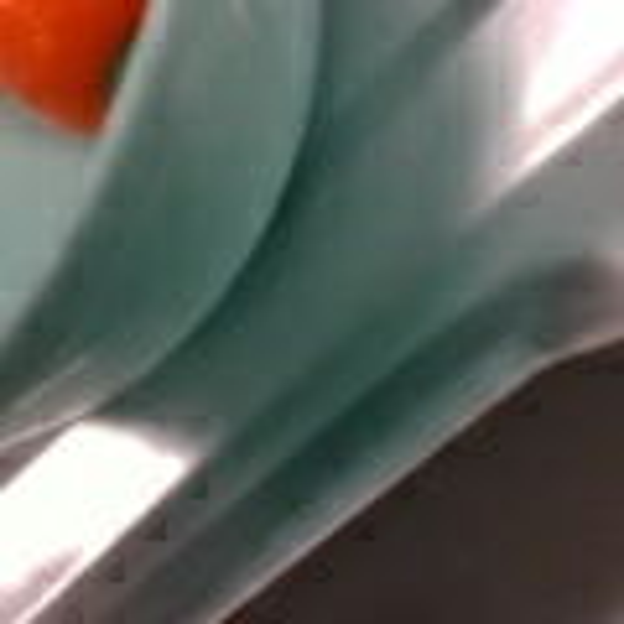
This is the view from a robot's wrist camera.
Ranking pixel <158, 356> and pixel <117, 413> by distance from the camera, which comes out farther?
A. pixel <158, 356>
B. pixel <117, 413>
B
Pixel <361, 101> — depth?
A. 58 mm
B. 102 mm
B
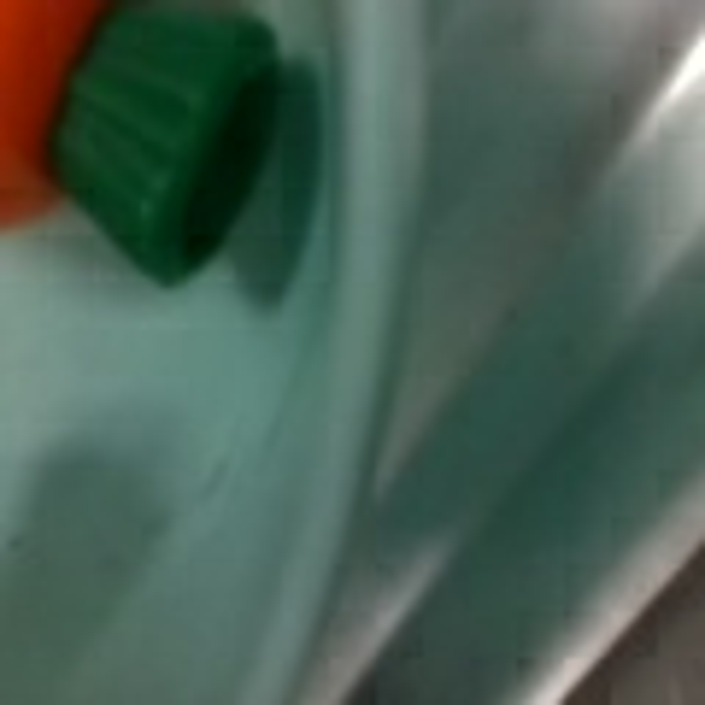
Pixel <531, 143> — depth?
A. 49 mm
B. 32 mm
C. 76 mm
C
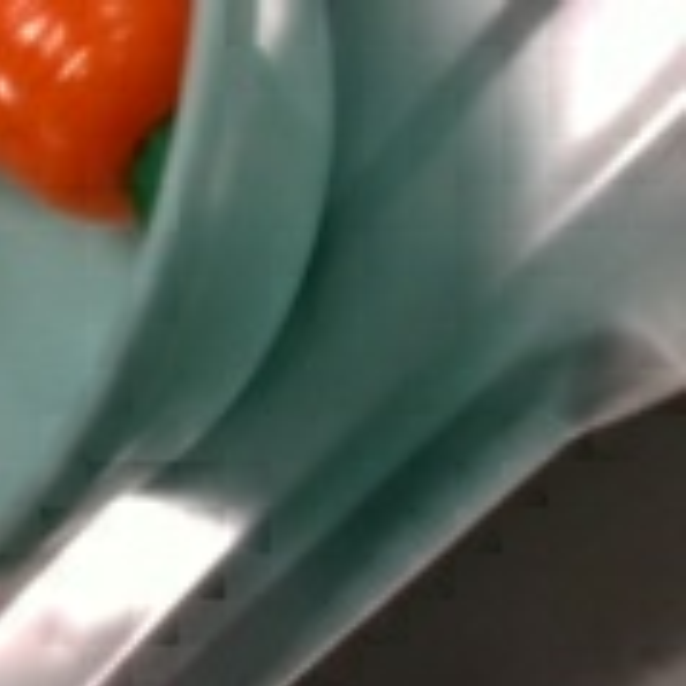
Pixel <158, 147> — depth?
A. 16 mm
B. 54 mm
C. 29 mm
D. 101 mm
D
